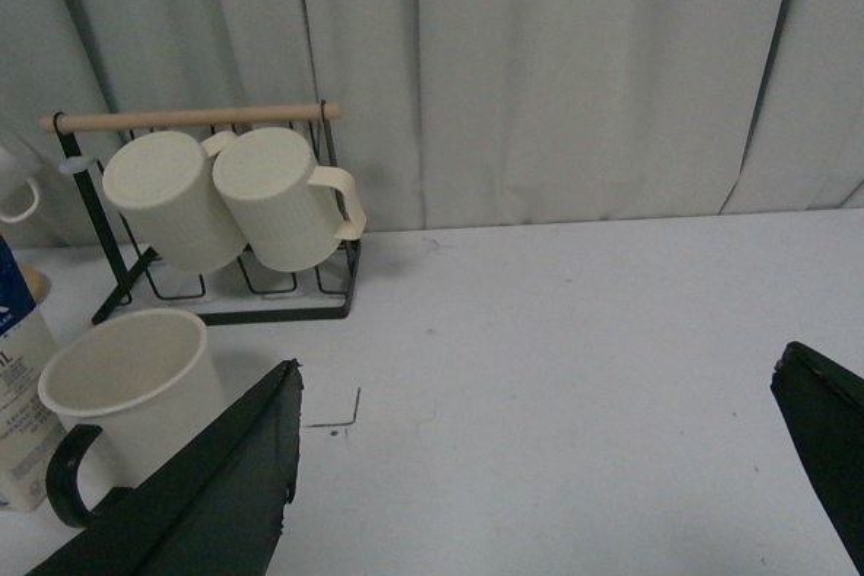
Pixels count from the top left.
[request] If the gripper moves 7cm in the direction it points, is it still short of the milk at pixel (18,379), or not? Yes or no?
[reply] Yes
[request] how to center the jaws on the milk at pixel (18,379)? left or right, up or down, how much
In centimetres, please.
[reply] Left by 27cm and down by 18cm
